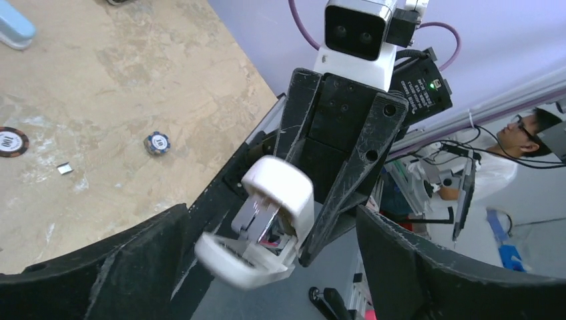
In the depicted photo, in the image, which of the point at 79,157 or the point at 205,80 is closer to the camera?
the point at 79,157

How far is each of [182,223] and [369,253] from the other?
89mm

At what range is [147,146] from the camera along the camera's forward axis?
1.582 feet

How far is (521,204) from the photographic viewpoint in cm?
268.9

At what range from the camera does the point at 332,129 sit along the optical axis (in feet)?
0.717

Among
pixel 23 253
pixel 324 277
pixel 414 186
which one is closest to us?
pixel 23 253

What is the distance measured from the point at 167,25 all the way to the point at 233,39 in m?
0.207

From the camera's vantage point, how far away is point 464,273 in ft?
0.215

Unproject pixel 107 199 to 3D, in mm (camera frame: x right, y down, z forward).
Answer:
(-263, 54, 415)

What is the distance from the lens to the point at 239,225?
14.2cm

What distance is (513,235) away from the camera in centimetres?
278.1

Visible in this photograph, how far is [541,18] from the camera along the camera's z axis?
1.929ft

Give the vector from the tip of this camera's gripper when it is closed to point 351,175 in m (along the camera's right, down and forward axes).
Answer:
(0.049, -0.016, 0.035)

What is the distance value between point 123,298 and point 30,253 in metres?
0.357

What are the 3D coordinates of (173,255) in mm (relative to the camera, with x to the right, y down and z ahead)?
(-51, 42, 128)

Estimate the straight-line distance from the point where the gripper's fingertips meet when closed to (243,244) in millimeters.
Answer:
22

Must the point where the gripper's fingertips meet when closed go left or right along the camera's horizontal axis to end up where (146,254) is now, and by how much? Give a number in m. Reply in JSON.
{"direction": "left", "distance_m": 0.043}

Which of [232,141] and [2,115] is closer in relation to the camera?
[2,115]

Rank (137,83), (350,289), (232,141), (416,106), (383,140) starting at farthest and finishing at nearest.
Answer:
1. (350,289)
2. (232,141)
3. (137,83)
4. (416,106)
5. (383,140)

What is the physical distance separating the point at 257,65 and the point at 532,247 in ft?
10.389

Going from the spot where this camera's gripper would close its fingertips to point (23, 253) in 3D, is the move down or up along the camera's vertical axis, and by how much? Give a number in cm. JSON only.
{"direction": "down", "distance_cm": 8.2}

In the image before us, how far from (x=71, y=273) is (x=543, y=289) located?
9.3 cm

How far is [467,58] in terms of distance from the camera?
2.198ft

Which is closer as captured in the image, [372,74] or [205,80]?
[372,74]

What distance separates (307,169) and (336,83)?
0.231 feet

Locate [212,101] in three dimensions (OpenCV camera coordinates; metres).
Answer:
(-0.169, -0.137, 0.645)

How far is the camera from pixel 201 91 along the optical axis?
0.632m
